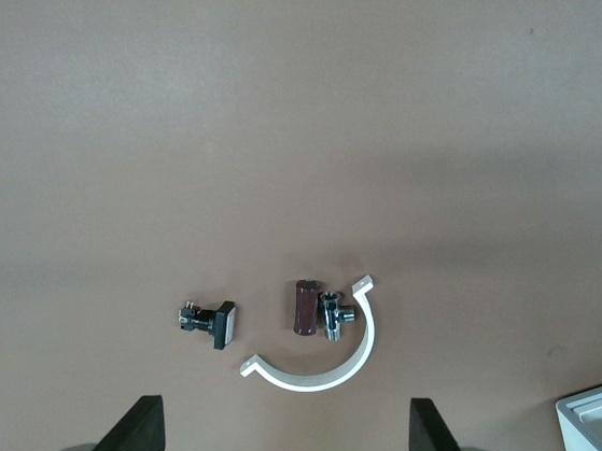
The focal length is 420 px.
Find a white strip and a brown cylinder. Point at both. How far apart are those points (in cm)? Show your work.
White strip: pixel (293, 382), depth ≈ 53.1 cm
Brown cylinder: pixel (307, 290), depth ≈ 47.8 cm
Offset in the image plane ≈ 12.3 cm
Depth offset = 53.1 − 47.8 = 5.3 cm
Total distance = √(offset in the image plane² + depth offset²) = √(12.3² + 5.3²) = 13.4 cm
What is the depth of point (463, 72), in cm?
43.0
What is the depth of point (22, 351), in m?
0.519
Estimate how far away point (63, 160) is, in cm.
44.5
